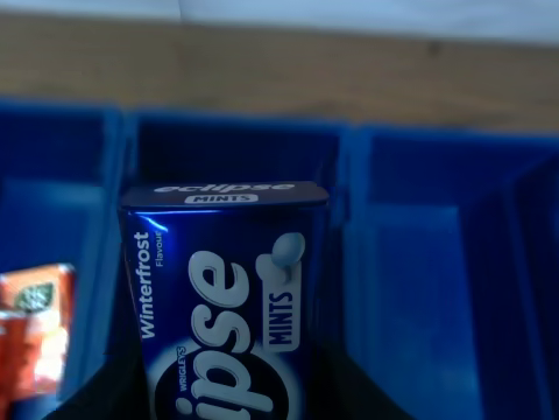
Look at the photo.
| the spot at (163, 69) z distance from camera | 26.2 cm |
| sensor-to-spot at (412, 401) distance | 21.3 cm |
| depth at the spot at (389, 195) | 23.6 cm |
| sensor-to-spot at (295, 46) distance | 28.6 cm |
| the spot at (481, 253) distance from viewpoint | 23.0 cm |
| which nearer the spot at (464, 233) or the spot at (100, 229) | the spot at (100, 229) |
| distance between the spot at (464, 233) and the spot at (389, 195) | 5.4 cm |
